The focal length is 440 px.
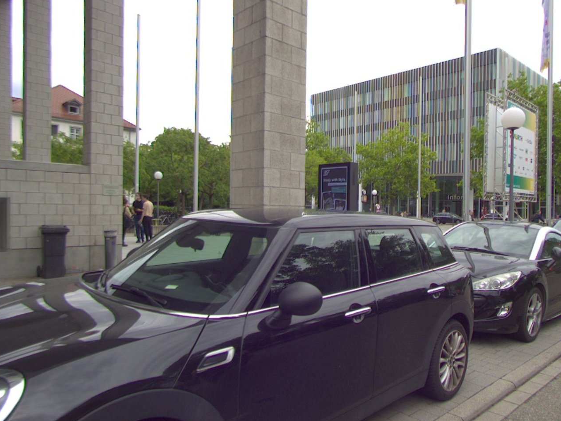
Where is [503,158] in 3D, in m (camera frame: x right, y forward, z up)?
(8.11, 15.46, 1.82)

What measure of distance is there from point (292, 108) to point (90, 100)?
18.5 ft

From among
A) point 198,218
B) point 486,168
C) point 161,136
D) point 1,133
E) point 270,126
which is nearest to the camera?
point 198,218

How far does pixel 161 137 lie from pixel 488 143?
19441 mm

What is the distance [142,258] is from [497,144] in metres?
15.0

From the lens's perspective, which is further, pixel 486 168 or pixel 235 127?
pixel 486 168

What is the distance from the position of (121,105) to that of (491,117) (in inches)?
474

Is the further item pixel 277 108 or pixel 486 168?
pixel 486 168

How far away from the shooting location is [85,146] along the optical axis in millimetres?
9249

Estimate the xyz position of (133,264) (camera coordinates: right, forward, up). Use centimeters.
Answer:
(-102, 312, -36)

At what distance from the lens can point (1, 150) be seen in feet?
57.1

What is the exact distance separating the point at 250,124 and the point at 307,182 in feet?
3.06

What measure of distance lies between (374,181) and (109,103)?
3804 centimetres

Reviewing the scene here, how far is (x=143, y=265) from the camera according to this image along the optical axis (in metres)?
3.27

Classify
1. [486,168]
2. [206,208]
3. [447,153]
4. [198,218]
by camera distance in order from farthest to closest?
[447,153]
[486,168]
[206,208]
[198,218]

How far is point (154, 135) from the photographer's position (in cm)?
2869

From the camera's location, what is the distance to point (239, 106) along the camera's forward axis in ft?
17.2

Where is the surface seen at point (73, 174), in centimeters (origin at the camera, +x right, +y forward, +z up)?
(-404, 883, 68)

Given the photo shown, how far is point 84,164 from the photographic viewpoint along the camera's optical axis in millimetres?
9252

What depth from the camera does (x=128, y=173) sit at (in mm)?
24823

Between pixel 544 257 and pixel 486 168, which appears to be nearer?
pixel 544 257

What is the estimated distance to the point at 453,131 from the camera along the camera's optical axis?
7673cm

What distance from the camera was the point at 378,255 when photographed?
12.3 ft
